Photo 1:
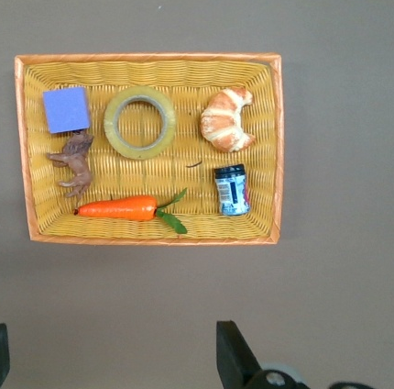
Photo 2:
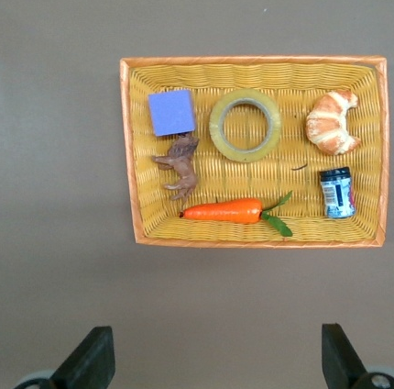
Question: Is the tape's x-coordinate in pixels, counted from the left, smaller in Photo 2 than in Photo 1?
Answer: No

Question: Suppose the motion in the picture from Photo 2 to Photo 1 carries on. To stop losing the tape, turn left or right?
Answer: Left

